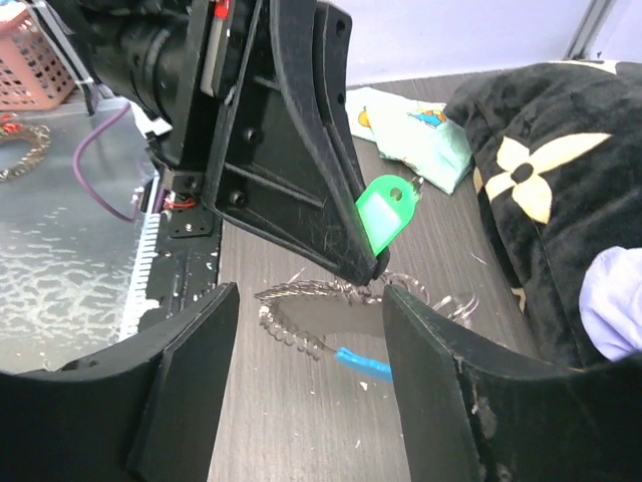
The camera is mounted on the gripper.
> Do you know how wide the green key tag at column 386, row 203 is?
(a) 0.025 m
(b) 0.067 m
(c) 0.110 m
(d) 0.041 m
(a)
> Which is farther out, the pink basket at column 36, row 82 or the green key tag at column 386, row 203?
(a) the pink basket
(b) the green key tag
(a)
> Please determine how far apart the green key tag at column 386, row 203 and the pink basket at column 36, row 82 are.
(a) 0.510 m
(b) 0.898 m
(b)
